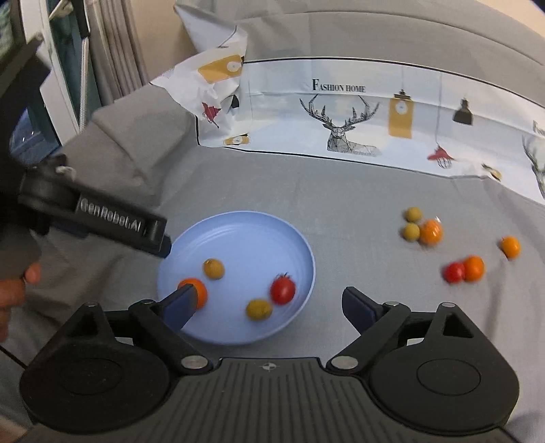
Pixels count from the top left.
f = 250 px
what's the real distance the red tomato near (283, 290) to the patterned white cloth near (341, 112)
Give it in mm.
473 mm
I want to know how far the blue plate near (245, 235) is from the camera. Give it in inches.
14.2 in
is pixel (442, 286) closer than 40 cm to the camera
yes
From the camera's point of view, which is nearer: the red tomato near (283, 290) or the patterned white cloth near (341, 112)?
the red tomato
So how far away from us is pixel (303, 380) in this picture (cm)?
5.1 cm
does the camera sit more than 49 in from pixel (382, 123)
no
